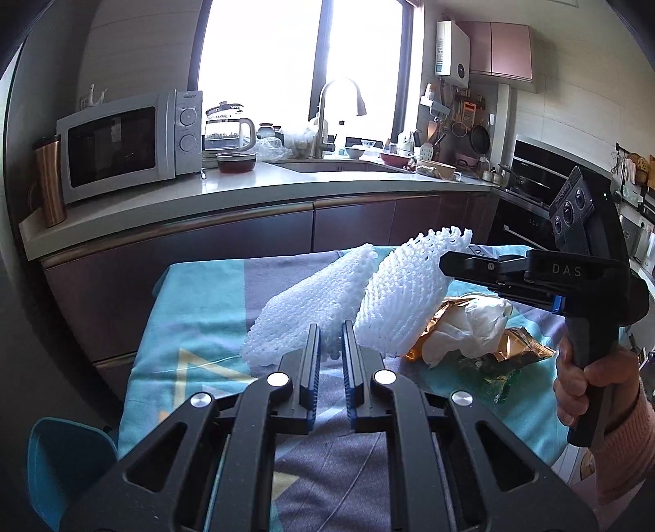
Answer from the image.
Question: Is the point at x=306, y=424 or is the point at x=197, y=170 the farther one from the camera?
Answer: The point at x=197, y=170

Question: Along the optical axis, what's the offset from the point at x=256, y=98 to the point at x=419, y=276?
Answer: Approximately -821 mm

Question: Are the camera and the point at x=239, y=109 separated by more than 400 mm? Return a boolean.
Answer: True

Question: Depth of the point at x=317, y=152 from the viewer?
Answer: Approximately 1118 mm

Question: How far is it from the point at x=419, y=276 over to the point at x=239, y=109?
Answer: Approximately 939 mm

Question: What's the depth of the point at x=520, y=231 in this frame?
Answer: Approximately 1285 mm

